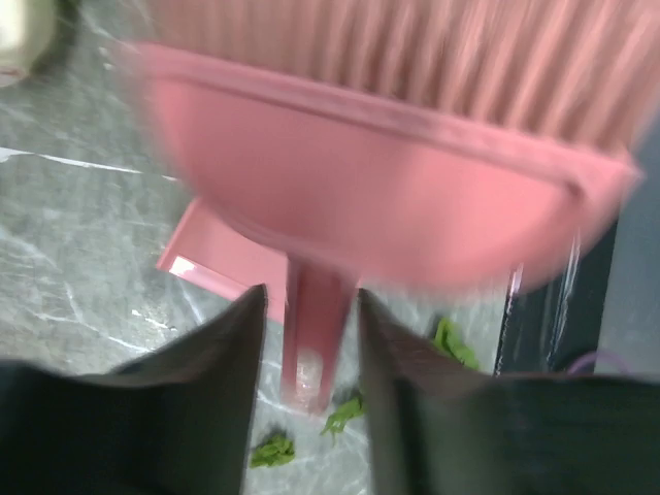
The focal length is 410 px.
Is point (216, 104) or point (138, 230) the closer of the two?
point (216, 104)

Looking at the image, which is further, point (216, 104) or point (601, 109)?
point (216, 104)

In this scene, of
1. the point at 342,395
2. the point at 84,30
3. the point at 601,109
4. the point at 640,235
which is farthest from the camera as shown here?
the point at 640,235

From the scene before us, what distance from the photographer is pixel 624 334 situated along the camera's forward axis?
0.426 metres

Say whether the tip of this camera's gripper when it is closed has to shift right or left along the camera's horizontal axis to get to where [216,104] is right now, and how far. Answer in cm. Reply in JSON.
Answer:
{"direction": "left", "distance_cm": 2.3}

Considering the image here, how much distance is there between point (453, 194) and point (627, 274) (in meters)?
0.440

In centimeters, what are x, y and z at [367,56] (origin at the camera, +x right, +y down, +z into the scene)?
(0.8, -4.1, 8.5)

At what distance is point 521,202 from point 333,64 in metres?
0.051

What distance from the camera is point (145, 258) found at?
0.958 feet

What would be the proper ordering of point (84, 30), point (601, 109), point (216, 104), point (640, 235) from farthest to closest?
1. point (640, 235)
2. point (84, 30)
3. point (216, 104)
4. point (601, 109)

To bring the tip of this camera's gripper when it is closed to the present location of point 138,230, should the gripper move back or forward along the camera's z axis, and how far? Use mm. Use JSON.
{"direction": "forward", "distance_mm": 140}

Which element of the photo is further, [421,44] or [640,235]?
[640,235]

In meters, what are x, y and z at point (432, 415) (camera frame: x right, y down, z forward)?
(0.012, 0.019, 0.047)

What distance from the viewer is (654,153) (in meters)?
0.422

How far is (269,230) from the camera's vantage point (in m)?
0.110

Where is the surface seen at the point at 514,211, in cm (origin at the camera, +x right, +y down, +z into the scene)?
(4.1, -0.8, 8.8)

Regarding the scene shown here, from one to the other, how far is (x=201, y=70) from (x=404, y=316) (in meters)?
0.293

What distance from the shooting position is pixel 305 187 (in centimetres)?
10.2

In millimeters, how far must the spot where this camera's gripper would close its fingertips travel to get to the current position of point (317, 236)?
49

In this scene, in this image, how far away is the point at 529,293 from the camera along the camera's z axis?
39.0 cm

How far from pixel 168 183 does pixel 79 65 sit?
0.096m

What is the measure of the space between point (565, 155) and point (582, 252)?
38.3cm

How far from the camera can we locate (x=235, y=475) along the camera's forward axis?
3.78 inches

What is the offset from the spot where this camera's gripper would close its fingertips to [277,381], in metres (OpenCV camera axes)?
(-0.035, 0.088, 0.176)

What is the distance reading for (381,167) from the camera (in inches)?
3.69

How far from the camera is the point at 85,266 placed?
281mm

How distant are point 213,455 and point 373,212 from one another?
6.3 centimetres
